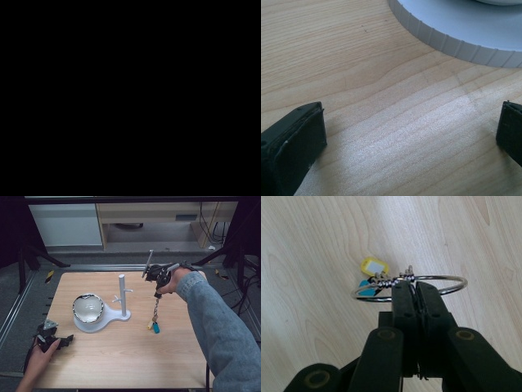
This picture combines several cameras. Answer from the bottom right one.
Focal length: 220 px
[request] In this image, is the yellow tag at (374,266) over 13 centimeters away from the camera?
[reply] Yes.
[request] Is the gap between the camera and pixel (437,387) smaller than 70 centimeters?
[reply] Yes.
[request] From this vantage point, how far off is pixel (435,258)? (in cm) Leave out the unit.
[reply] 29.3
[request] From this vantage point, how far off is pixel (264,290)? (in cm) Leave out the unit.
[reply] 28.9
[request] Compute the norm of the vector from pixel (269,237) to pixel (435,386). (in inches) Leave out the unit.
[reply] 12.5
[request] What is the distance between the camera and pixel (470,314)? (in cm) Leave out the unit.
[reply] 31.2
